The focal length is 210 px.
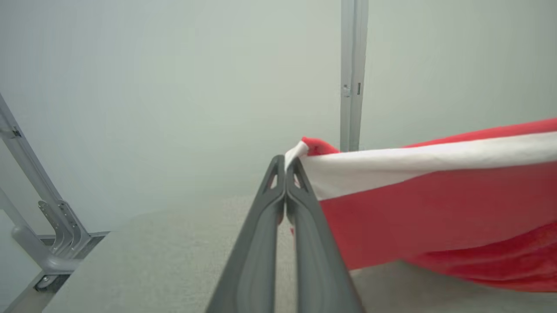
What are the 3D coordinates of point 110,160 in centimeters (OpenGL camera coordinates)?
(-46.7, -2.7, -57.9)

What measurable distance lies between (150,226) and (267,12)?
0.496 m

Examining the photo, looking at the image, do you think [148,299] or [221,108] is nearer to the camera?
[148,299]

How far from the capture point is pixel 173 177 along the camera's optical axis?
62.6 centimetres

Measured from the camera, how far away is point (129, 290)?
24.7cm

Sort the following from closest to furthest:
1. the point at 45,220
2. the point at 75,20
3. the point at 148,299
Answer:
the point at 148,299, the point at 75,20, the point at 45,220

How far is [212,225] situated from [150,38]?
431 millimetres

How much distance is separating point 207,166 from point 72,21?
442 mm

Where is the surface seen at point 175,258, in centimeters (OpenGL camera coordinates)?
(-13.8, -14.4, -28.2)

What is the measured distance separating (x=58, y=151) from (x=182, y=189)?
33.9 centimetres

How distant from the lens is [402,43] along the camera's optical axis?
0.508 meters

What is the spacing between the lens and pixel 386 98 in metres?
0.563

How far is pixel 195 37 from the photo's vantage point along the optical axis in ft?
1.568

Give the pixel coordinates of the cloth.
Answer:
(414, 209)

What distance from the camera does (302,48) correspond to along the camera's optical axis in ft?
1.692

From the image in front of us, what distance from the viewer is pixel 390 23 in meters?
0.488

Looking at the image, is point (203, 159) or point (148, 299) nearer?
point (148, 299)

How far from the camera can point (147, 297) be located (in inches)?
9.34
